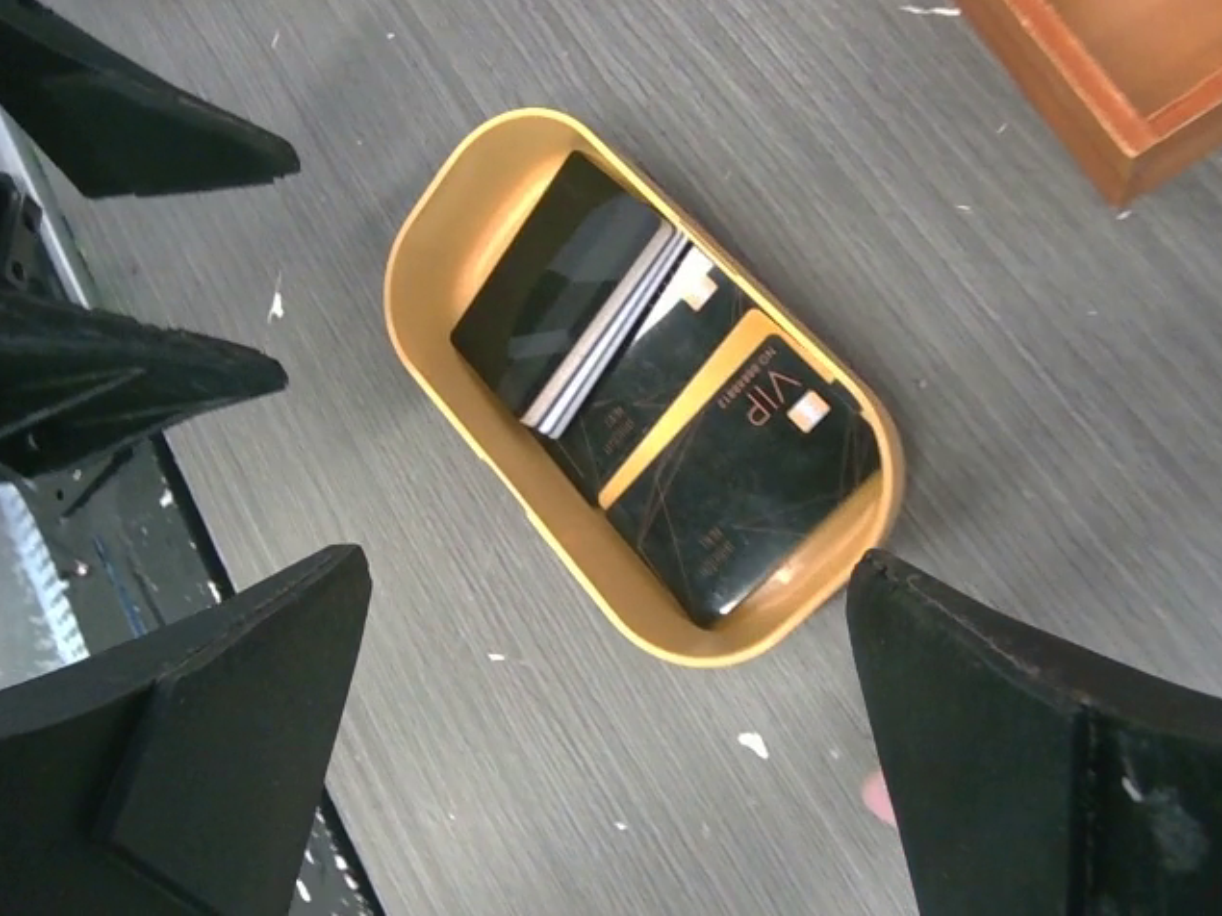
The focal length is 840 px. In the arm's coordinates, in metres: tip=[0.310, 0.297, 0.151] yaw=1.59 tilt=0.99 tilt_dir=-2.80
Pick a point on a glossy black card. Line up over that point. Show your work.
Glossy black card: pixel (766, 462)
Where the gripper would land: (778, 535)
Offset right in the picture ≈ -0.004 m
Offset up in the picture ≈ 0.022 m
Picture right, in the arm's axes = (cos(yaw), sin(yaw)) = (cos(1.59), sin(1.59)) = (-0.019, 1.000)
Picture up, in the arm's axes = (-sin(yaw), cos(yaw)) = (-1.000, -0.019)
Move = offset right × picture right + offset up × picture up = -0.004 × (-0.019, 1.000) + 0.022 × (-1.000, -0.019) = (-0.022, -0.004) m
Goal = tip + move = (0.310, 0.297) + (-0.022, -0.004) = (0.288, 0.293) m
Distance to move = √((-0.022)² + (-0.004)²) = 0.022 m
Lined up before moving (within 0.02 m)? 0.022 ≥ 0.02, so no
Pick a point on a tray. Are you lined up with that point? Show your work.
Tray: pixel (493, 176)
Where the gripper would land: (778, 535)
Offset right in the picture ≈ -0.096 m
Offset up in the picture ≈ 0.124 m
Picture right, in the arm's axes = (cos(yaw), sin(yaw)) = (cos(1.59), sin(1.59)) = (-0.019, 1.000)
Picture up, in the arm's axes = (-sin(yaw), cos(yaw)) = (-1.000, -0.019)
Move = offset right × picture right + offset up × picture up = -0.096 × (-0.019, 1.000) + 0.124 × (-1.000, -0.019) = (-0.122, -0.098) m
Goal = tip + move = (0.310, 0.297) + (-0.122, -0.098) = (0.188, 0.199) m
Distance to move = √((-0.122)² + (-0.098)²) = 0.156 m
Lined up (within 0.02 m)? 0.156 ≥ 0.02, so no
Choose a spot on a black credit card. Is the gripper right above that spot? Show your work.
Black credit card: pixel (691, 318)
Where the gripper would land: (778, 535)
Offset right in the picture ≈ -0.028 m
Offset up in the picture ≈ 0.070 m
Picture right, in the arm's axes = (cos(yaw), sin(yaw)) = (cos(1.59), sin(1.59)) = (-0.019, 1.000)
Picture up, in the arm's axes = (-sin(yaw), cos(yaw)) = (-1.000, -0.019)
Move = offset right × picture right + offset up × picture up = -0.028 × (-0.019, 1.000) + 0.070 × (-1.000, -0.019) = (-0.069, -0.029) m
Goal = tip + move = (0.310, 0.297) + (-0.069, -0.029) = (0.241, 0.268) m
Distance to move = √((-0.069)² + (-0.029)²) = 0.075 m
Lined up (within 0.02 m)? 0.075 ≥ 0.02, so no
